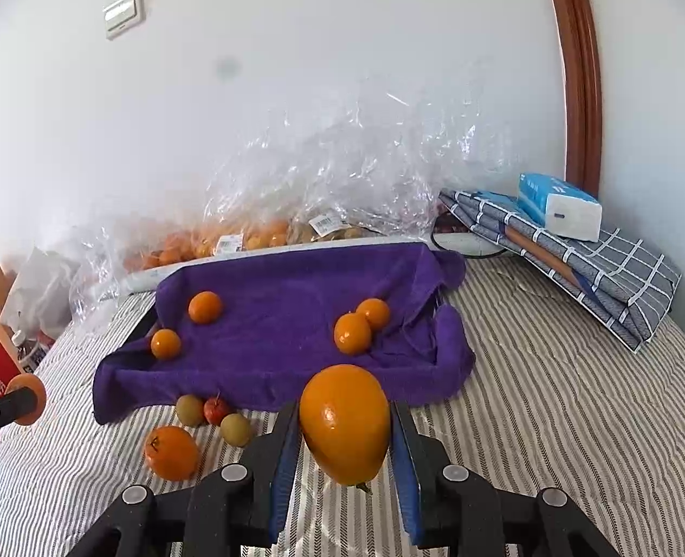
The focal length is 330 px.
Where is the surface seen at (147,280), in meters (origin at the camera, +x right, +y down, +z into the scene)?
(-0.304, -0.006, 0.461)

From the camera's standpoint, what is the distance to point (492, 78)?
1.524 feet

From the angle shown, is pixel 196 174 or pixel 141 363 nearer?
pixel 141 363

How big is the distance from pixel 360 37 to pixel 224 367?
0.521 meters

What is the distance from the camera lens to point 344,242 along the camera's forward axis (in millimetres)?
421

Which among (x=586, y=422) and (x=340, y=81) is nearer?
(x=586, y=422)

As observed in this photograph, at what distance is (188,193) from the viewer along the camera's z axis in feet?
1.826

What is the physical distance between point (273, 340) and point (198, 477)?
0.506 ft

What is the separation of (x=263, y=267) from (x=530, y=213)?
38.6 cm

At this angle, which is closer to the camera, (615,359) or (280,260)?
(615,359)

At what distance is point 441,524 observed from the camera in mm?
57

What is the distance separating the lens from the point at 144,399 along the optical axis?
26.5 centimetres

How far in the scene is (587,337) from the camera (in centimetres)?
26.3

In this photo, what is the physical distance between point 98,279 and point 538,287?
0.612 m

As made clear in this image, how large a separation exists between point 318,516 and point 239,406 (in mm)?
115

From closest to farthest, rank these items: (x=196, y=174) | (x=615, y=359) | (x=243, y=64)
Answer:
(x=615, y=359) → (x=243, y=64) → (x=196, y=174)

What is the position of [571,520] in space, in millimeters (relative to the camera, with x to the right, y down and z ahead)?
(51, 51, 46)

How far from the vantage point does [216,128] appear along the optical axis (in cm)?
50.9

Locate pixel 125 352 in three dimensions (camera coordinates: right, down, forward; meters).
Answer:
(-0.228, 0.070, 0.290)

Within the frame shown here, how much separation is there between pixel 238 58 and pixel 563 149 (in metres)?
0.608

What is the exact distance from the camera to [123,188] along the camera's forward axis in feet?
1.791

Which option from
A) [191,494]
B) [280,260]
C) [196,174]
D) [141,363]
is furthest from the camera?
[196,174]

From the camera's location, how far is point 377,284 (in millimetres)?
370
